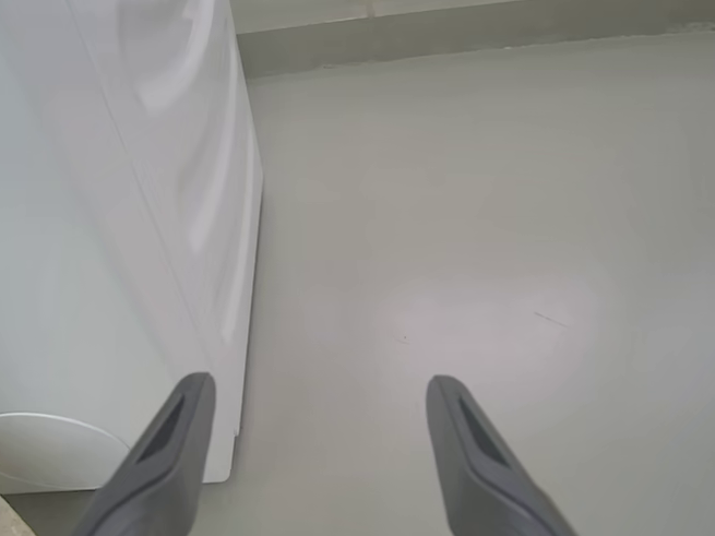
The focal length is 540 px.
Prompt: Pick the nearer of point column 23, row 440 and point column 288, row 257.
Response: point column 23, row 440

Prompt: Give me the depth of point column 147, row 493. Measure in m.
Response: approx. 0.071 m

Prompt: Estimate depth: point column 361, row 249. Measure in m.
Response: approx. 0.610 m

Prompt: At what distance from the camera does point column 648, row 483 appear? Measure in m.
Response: approx. 0.393 m

